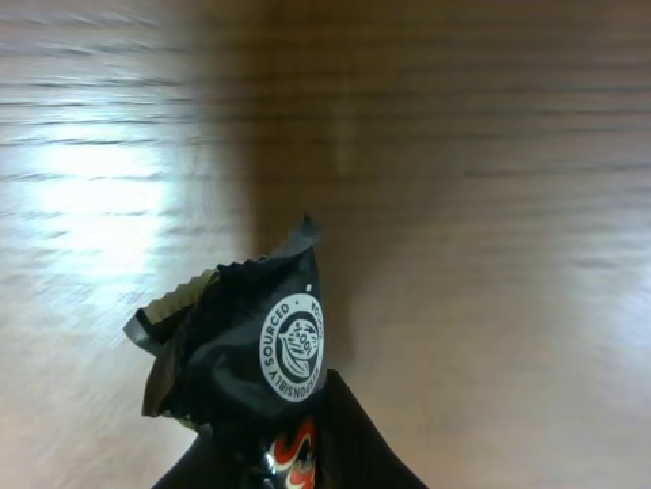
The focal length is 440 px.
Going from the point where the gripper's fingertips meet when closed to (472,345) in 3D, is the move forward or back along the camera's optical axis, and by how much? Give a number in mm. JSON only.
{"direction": "forward", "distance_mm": 23}

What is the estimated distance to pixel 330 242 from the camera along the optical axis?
0.094 meters

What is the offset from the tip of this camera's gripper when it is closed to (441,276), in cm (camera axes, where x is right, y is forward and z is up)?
(3.5, 0.8, 2.7)

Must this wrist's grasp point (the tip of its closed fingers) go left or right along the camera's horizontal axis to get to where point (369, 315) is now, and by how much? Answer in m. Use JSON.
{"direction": "right", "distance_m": 0.019}

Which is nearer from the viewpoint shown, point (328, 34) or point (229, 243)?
point (328, 34)

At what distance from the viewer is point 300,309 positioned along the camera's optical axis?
7.4cm

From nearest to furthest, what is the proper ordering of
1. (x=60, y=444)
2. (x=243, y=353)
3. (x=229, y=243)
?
(x=243, y=353), (x=229, y=243), (x=60, y=444)

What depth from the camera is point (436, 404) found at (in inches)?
5.16

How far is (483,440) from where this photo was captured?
0.144 meters

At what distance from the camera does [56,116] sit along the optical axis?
0.072 m

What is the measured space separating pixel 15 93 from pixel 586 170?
0.106m

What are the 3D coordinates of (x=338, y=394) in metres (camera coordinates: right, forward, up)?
(0.002, 0.080, -0.027)

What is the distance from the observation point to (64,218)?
3.27 inches

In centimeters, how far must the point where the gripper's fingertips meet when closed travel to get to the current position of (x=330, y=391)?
1.9

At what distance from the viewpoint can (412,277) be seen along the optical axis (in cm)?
10.2

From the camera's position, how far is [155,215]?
0.279 ft

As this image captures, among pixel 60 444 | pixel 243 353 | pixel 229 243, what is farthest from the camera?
pixel 60 444

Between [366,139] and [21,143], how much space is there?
62mm

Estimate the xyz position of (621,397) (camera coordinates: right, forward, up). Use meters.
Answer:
(0.087, 0.138, -0.045)

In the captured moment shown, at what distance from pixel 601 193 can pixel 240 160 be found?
2.88 inches

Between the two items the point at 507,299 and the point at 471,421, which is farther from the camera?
the point at 471,421

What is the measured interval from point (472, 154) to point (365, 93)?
24 mm

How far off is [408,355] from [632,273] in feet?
0.181

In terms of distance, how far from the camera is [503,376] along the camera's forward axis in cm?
12.7

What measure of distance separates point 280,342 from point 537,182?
60 millimetres

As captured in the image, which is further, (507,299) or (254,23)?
(507,299)

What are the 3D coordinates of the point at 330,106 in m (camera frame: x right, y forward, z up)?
(0.001, 0.077, 0.024)
